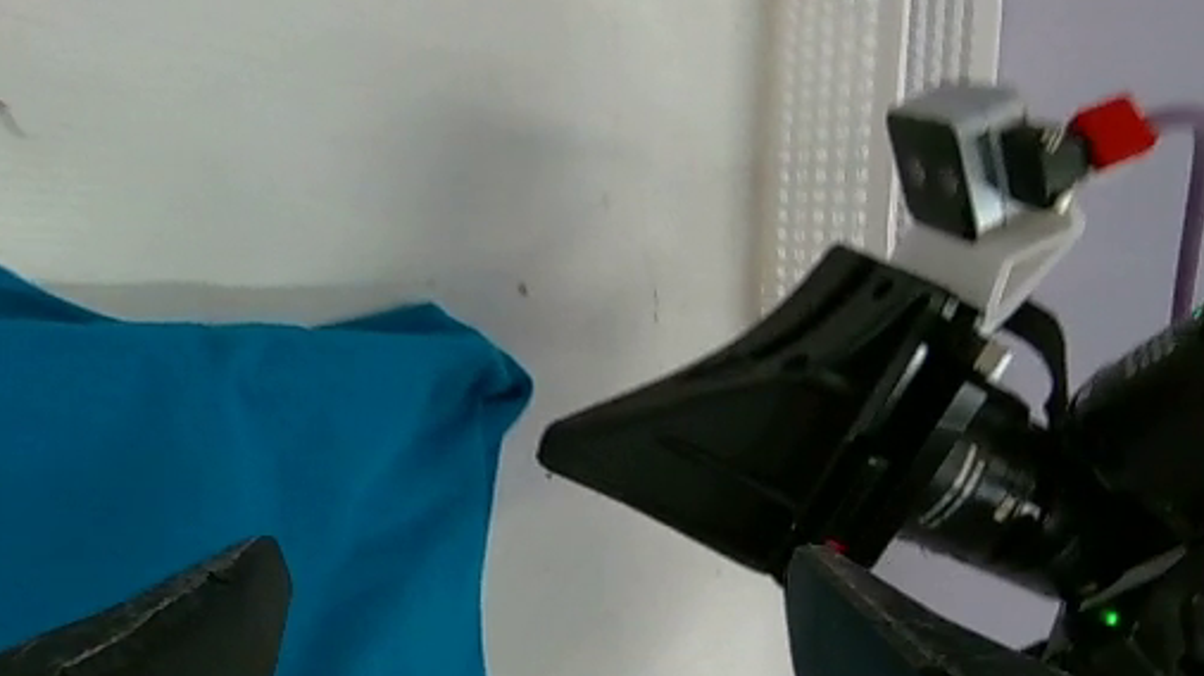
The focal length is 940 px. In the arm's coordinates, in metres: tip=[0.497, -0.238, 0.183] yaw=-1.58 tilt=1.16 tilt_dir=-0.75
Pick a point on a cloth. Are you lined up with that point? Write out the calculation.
Cloth: at (36, 455)
Spot straight below the gripper: (69, 484)
Error right in the image ≈ -0.008 m
Error up in the image ≈ 0.008 m
Image right, in the arm's axes = (cos(yaw), sin(yaw)) = (cos(-1.58), sin(-1.58)) = (-0.009, -1.000)
Image up, in the arm's axes = (-sin(yaw), cos(yaw)) = (1.000, -0.009)
Move = error right × image right + error up × image up = -0.008 × (-0.009, -1.000) + 0.008 × (1.000, -0.009) = (0.008, 0.008) m
Target = tip + move = (0.497, -0.238) + (0.008, 0.008) = (0.505, -0.230) m
Distance to move = √(0.008² + 0.008²) = 0.011 m
Lined up (within 0.02 m)? 0.011 < 0.02, so yes
